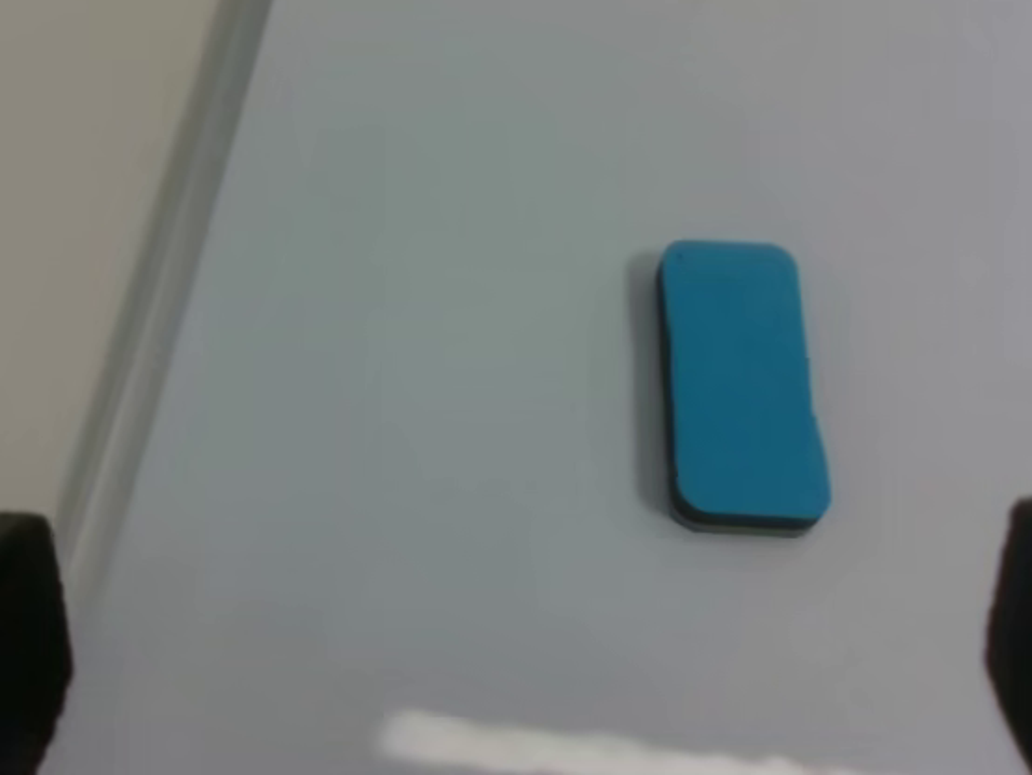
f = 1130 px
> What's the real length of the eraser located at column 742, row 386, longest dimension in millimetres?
About 103 mm.
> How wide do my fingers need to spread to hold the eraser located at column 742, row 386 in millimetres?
About 47 mm.
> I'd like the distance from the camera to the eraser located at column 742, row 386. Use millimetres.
About 372 mm.
